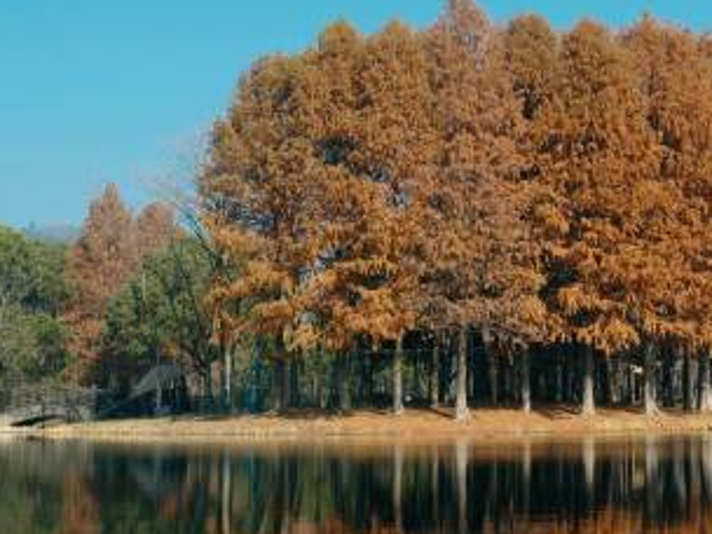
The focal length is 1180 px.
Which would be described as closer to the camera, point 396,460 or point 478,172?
point 396,460

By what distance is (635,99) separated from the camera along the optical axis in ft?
157

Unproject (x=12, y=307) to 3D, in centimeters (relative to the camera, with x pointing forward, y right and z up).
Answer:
(6747, -1833, -220)

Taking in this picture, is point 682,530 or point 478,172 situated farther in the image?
point 478,172

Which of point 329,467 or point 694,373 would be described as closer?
point 329,467

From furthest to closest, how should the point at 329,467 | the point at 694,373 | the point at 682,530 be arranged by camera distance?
the point at 694,373
the point at 329,467
the point at 682,530

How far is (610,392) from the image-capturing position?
5762 centimetres

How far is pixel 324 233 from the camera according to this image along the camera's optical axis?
45.3 m

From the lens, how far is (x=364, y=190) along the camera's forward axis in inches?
1768

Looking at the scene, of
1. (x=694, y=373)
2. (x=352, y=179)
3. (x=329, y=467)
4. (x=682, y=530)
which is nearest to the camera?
(x=682, y=530)

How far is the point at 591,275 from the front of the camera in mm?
46395

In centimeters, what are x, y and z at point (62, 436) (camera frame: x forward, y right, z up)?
(4993, -1167, -682)

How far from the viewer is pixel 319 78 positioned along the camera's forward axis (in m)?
47.5

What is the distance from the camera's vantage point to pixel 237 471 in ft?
96.1

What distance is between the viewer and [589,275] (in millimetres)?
46101

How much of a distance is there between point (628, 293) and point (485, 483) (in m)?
22.2

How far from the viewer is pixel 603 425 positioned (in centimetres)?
4582

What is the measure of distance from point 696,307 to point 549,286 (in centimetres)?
623

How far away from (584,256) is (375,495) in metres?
24.9

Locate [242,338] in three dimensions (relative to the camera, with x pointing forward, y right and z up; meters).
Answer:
(53.31, -4.90, -3.13)

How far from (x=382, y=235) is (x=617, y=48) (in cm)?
1347

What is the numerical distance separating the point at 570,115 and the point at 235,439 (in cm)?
1835

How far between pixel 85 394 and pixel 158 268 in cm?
873
